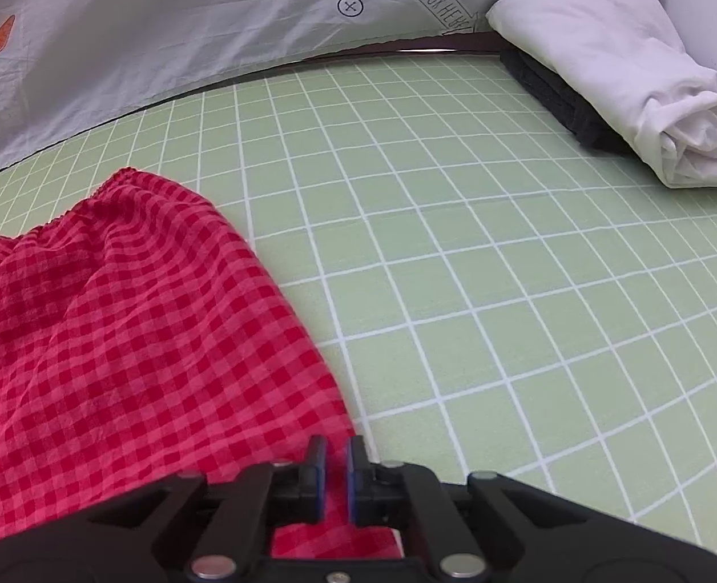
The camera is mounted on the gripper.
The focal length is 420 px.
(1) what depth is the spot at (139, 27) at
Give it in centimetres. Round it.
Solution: 39 cm
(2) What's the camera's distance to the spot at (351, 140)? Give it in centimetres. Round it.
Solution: 36 cm
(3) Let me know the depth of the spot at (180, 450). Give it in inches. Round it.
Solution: 6 in
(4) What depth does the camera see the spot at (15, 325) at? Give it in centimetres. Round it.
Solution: 21 cm
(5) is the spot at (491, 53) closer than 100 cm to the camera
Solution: yes
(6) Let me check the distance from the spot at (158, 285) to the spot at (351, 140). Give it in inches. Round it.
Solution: 8 in
